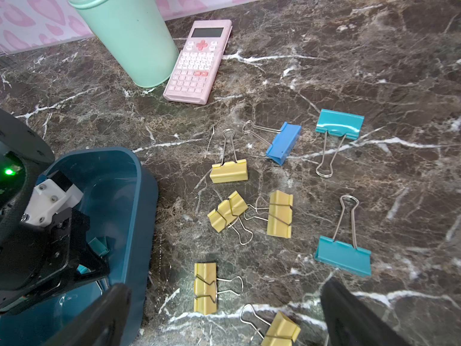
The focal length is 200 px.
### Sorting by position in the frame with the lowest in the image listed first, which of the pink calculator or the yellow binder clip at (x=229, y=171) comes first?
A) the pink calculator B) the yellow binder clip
B)

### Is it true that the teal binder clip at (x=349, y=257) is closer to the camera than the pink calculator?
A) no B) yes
B)

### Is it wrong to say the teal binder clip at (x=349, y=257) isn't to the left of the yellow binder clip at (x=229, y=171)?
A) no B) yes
A)

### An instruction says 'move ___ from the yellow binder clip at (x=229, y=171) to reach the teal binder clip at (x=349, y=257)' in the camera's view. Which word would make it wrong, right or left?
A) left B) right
A)

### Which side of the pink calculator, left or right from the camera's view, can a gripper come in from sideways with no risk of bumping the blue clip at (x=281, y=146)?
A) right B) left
B)

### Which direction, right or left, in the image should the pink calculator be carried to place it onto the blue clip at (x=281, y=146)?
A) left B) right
B)

